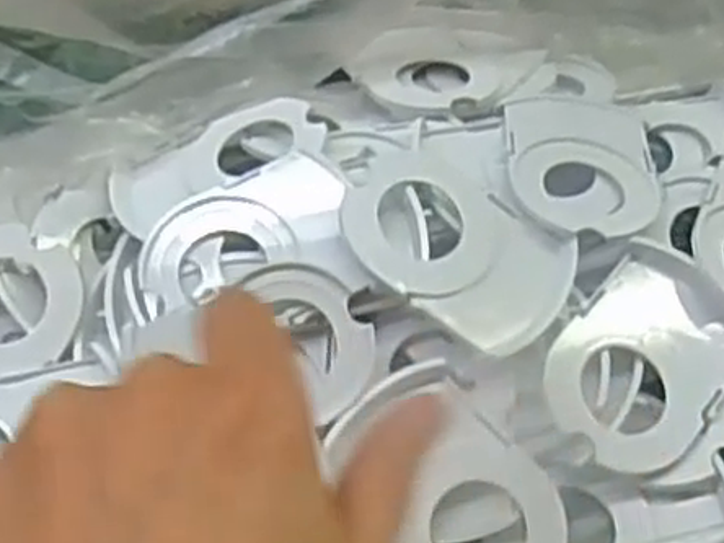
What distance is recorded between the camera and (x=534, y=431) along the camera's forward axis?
0.342 m

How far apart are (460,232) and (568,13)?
5.45 inches

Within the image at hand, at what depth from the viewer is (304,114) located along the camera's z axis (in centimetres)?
39.7

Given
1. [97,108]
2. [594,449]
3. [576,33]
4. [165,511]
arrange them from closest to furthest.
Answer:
[165,511] < [594,449] < [97,108] < [576,33]

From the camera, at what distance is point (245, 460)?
20.6cm

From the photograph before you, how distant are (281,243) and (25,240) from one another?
0.094 meters

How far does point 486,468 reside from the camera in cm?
34.0

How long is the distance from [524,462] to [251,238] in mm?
116

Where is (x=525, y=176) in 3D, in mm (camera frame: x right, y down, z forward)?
(58, -34, 380)

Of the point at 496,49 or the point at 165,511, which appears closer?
the point at 165,511

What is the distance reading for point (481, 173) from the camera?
0.388 m

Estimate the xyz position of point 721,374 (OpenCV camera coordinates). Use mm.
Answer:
(121, 34, 355)

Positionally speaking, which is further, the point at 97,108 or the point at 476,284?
the point at 97,108

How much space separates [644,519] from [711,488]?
0.025 m

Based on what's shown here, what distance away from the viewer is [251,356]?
22.3cm

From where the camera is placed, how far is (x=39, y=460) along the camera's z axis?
20.5cm

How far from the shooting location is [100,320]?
374 millimetres

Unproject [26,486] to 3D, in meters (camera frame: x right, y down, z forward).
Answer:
(-0.062, 0.040, 0.202)

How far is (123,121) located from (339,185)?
0.332ft

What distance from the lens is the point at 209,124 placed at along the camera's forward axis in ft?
1.348

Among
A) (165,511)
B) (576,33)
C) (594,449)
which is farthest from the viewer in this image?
(576,33)

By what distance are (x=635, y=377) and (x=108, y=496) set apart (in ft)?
0.675
